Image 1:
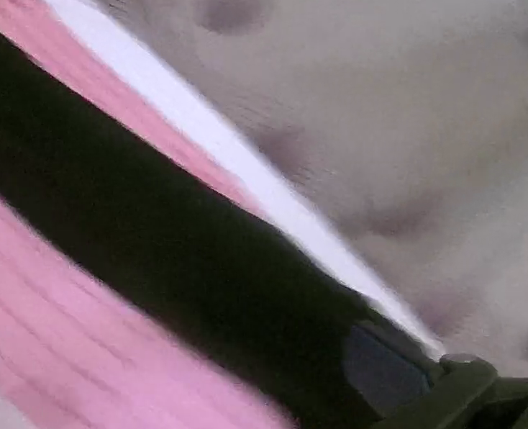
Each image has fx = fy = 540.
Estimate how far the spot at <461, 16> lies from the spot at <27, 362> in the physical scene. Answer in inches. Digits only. 17.8
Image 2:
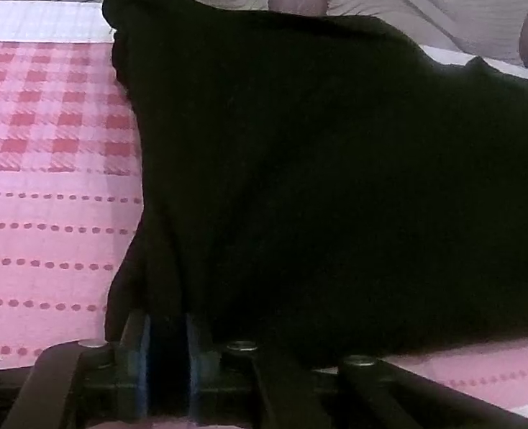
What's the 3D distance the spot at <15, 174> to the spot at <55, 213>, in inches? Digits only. 1.3
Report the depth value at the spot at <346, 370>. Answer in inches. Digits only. 3.8
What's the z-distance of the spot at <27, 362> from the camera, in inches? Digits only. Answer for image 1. 7.6
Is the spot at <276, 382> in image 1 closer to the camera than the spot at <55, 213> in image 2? No.
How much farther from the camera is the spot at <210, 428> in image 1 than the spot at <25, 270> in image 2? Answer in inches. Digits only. 2.3
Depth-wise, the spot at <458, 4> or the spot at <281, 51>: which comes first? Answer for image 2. spot at <281, 51>
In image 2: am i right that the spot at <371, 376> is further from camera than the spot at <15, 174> No.
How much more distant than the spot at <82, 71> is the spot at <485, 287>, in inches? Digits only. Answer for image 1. 7.2
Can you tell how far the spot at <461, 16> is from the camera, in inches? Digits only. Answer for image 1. 18.0
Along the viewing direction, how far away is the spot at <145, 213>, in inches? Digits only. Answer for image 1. 11.1
